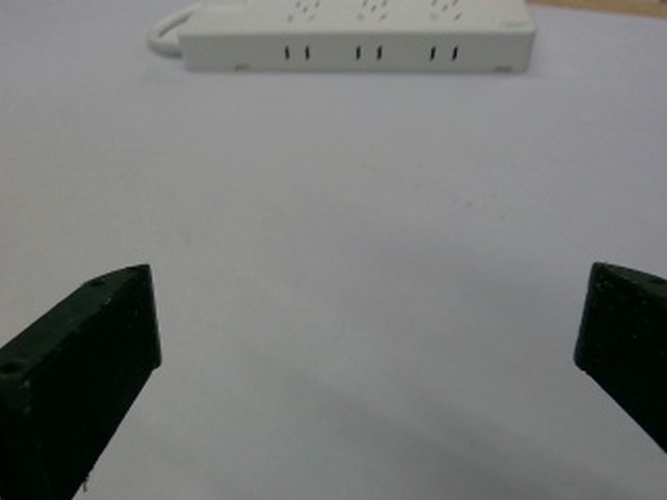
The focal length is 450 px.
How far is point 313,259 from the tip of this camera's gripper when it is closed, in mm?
64

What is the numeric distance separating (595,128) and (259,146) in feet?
0.549

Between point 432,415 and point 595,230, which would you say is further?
point 595,230

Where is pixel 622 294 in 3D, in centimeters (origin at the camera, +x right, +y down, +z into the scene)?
(5.3, 0.8, 8.3)

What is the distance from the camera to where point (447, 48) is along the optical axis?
0.261 meters

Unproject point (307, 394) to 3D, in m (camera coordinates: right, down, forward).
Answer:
(-0.008, 0.044, 0.138)

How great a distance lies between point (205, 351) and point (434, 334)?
0.250 feet

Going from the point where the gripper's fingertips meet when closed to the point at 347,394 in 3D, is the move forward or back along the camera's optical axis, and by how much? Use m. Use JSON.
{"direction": "forward", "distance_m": 0.025}

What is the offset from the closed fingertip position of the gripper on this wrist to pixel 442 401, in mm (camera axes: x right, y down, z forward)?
(26, 38, 22)

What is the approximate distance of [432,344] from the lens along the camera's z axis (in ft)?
0.483

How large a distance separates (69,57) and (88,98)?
0.250 feet

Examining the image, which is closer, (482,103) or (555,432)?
(555,432)

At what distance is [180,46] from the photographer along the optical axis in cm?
30.2

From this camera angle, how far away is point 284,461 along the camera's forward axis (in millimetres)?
125

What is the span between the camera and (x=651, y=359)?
78mm

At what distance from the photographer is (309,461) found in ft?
0.408

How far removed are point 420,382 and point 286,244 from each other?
2.95 inches

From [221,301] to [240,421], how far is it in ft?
0.153

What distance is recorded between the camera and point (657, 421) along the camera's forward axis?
3.07 inches

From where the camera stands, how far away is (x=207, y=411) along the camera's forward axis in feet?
0.444

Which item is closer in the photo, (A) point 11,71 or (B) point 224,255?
(B) point 224,255

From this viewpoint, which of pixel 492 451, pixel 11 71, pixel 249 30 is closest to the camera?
pixel 492 451

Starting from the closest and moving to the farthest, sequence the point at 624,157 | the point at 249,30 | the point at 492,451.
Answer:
the point at 492,451 → the point at 624,157 → the point at 249,30

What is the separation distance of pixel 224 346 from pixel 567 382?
0.354ft

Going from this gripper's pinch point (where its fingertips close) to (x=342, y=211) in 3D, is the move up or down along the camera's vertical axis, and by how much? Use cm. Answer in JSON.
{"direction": "up", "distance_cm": 2.3}

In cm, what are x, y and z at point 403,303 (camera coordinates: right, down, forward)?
(2.4, 1.9, 15.9)

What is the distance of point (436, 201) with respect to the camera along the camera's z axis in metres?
0.195
